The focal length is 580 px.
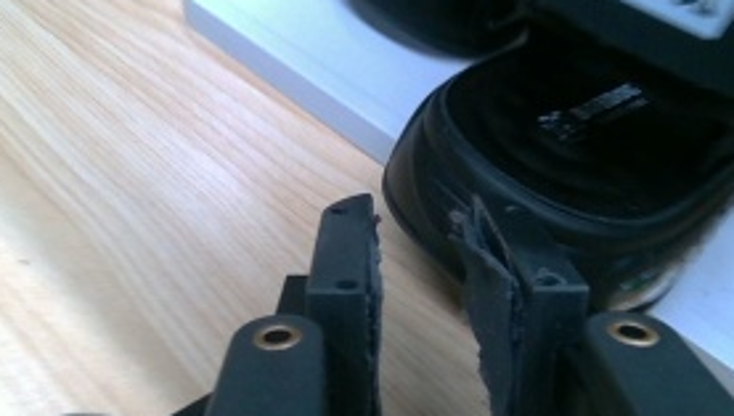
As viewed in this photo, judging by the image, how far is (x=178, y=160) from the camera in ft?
0.551

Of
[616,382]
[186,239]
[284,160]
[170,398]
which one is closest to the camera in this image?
[616,382]

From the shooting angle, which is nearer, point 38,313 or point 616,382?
point 616,382

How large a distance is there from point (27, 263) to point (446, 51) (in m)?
0.143

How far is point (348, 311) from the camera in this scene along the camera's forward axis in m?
0.073

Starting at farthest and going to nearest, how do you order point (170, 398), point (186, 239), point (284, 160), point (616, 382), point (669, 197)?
point (284, 160)
point (186, 239)
point (170, 398)
point (669, 197)
point (616, 382)

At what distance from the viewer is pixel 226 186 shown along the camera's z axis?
165 millimetres

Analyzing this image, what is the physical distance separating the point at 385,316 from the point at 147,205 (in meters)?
0.071

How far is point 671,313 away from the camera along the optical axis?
0.145m

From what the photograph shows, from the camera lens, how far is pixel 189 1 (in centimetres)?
20.1

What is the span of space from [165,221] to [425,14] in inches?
4.22

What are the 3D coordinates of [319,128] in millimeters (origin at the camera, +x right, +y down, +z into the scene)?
(-15, -25, 183)

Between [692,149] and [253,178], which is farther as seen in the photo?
[253,178]

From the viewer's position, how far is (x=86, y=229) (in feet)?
0.492

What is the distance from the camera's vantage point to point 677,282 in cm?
15.2

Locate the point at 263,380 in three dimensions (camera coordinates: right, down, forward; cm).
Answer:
(-1.1, 1.8, 6.1)

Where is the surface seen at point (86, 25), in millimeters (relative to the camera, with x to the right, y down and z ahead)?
(-97, -63, 199)

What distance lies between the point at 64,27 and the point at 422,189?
0.149 metres

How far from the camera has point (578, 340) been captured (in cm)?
7.2

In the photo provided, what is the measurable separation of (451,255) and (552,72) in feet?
0.161

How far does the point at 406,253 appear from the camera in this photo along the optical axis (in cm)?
15.8

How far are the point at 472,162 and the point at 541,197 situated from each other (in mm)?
15

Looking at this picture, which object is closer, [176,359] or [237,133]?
[176,359]
